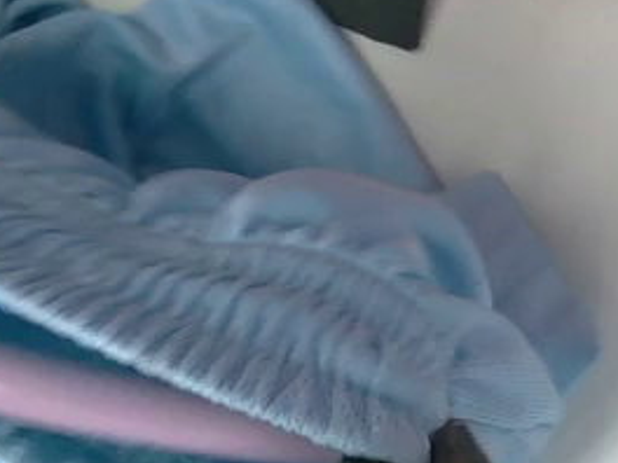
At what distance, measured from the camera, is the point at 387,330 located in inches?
5.90

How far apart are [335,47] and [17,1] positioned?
0.404ft

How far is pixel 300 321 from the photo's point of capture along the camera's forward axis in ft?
0.480

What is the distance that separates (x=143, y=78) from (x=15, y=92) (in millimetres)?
46

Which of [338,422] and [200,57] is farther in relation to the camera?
[200,57]

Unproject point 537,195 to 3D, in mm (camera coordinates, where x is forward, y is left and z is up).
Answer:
(329, -83, 13)

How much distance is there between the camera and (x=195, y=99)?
1.201 ft

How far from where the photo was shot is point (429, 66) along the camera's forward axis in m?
0.346

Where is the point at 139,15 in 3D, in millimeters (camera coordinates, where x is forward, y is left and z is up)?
(370, 63, 82)

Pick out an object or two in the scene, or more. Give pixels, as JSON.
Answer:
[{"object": "shorts", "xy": [183, 300]}]

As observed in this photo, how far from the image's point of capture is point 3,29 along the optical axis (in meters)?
0.366

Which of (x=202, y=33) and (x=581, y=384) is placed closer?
(x=581, y=384)

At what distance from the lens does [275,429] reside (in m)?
0.129

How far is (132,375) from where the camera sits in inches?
5.44

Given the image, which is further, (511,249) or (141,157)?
(141,157)

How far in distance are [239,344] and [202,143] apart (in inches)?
9.27

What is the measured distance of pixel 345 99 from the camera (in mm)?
345

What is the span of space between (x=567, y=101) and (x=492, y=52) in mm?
33
